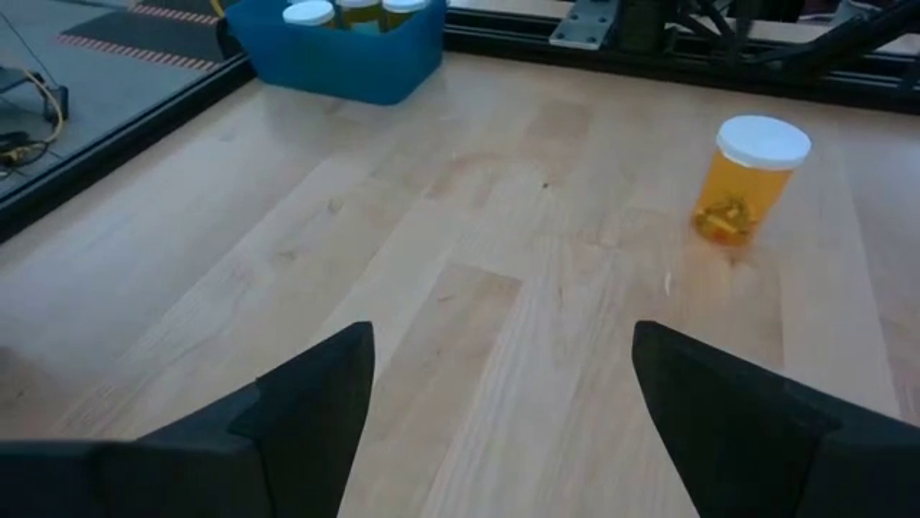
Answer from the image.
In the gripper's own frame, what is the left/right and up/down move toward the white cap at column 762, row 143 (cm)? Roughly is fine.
15 cm to the right / 3 cm up
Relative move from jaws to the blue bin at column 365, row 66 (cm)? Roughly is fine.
10 cm to the left / 8 cm up / 34 cm forward
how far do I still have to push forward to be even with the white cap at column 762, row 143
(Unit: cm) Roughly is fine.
16 cm
